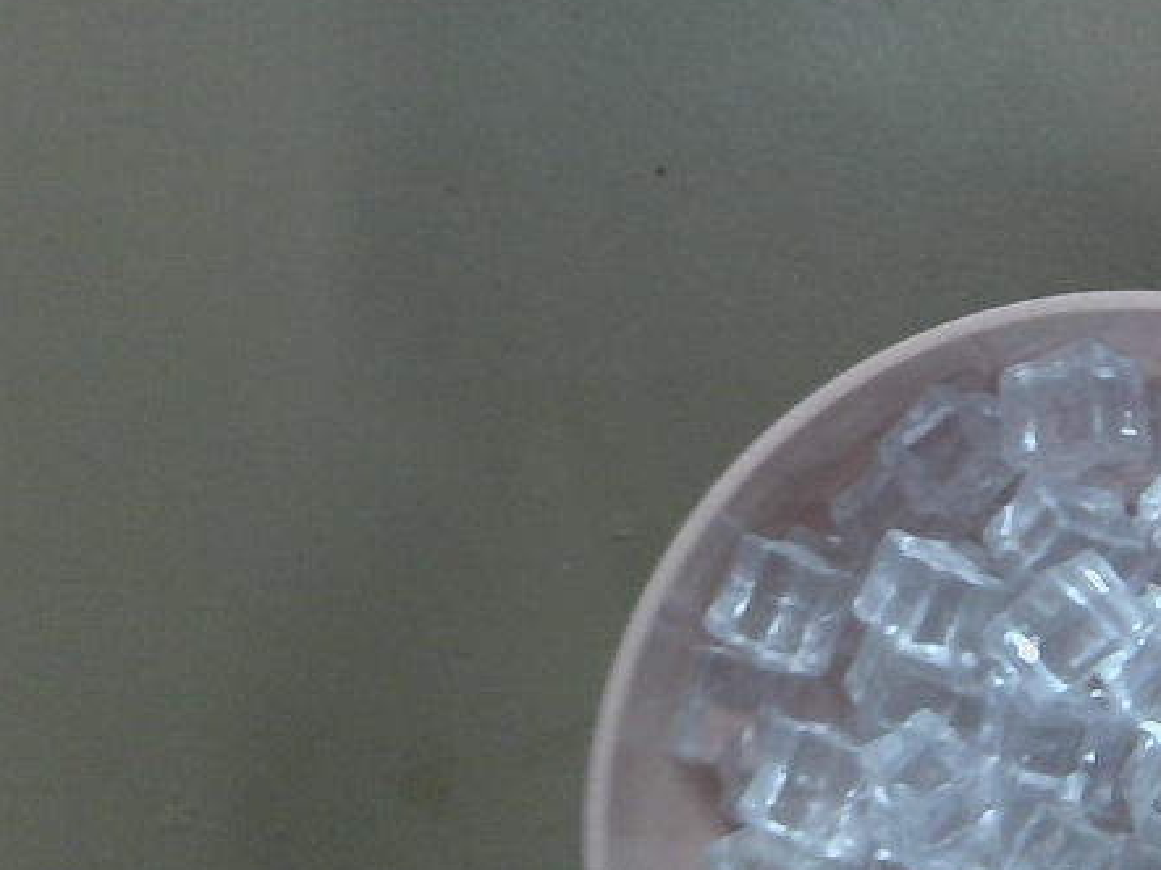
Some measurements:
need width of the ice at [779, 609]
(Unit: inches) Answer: About 1.1 in across.
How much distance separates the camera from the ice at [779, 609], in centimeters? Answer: Its depth is about 25.8 cm.
